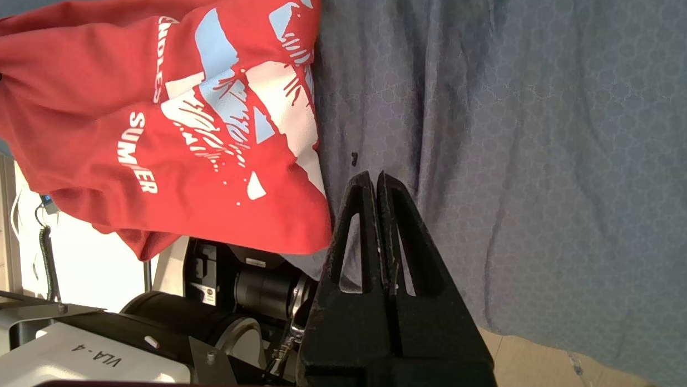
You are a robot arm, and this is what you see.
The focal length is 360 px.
| the spot at pixel (20, 216) vs the spot at pixel (406, 166) depth delta | 1.10 m |
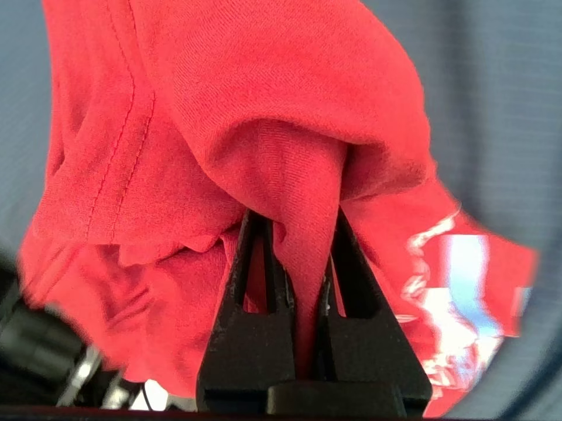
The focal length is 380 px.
| the spot at pixel (435, 66) vs the spot at pixel (47, 122) depth delta | 0.03 m |
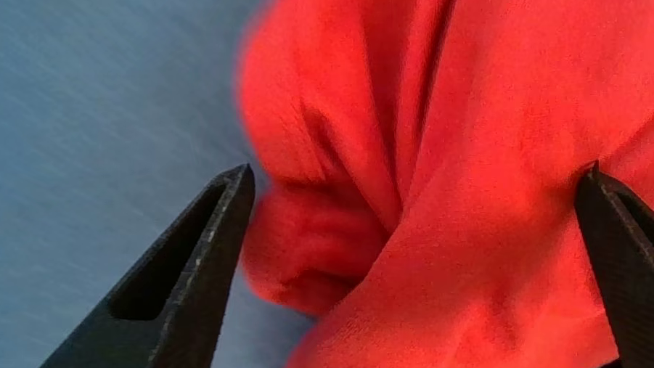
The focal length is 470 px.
| the spot at pixel (68, 9) vs the spot at pixel (485, 140) depth delta | 0.04 m |
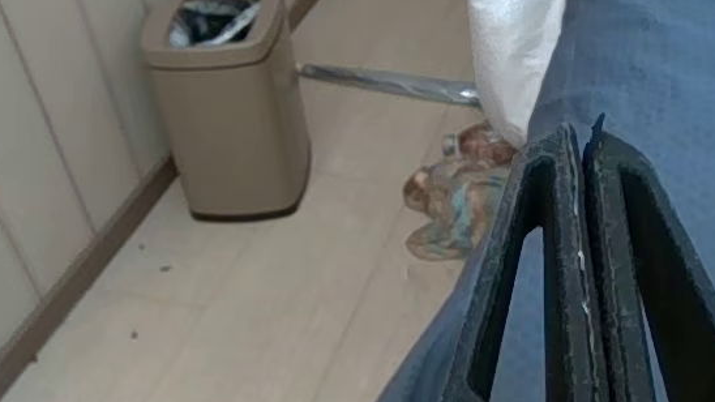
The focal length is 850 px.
| the spot at pixel (262, 214) vs the spot at pixel (230, 390) depth delta | 0.20 m |
